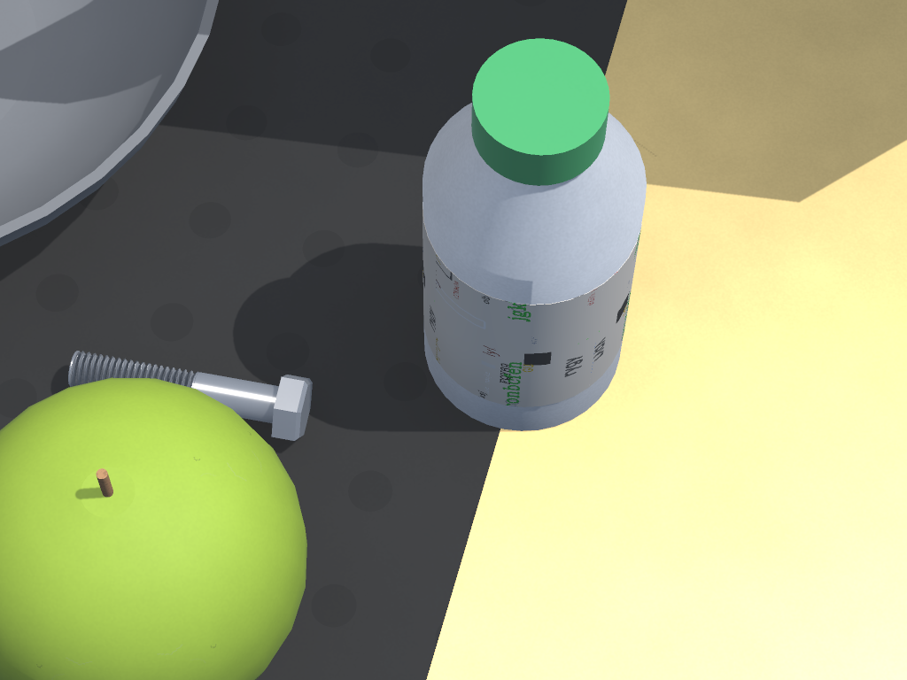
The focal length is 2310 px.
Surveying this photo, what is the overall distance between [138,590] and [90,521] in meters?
0.02

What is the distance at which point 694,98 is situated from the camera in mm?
645

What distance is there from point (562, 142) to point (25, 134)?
195 millimetres

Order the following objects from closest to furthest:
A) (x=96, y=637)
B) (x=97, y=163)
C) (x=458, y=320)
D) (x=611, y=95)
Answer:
(x=96, y=637) < (x=458, y=320) < (x=97, y=163) < (x=611, y=95)

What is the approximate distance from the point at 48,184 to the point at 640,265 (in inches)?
6.28

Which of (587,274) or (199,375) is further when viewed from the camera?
(199,375)

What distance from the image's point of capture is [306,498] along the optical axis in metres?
0.59

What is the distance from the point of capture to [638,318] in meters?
0.61

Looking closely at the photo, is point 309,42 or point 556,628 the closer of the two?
point 556,628

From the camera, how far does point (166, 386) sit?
0.54 metres

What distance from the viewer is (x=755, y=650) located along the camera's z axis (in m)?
0.57

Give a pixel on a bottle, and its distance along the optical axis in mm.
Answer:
(530, 239), 518 mm

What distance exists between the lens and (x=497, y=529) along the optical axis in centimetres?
58.8

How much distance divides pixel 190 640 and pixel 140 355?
12.0cm

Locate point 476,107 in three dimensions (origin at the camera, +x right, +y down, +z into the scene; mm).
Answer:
(5, -50, 502)

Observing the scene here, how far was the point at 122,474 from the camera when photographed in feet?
1.67

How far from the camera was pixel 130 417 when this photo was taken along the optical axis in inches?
20.46

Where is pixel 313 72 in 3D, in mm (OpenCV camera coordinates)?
(-39, -75, 648)
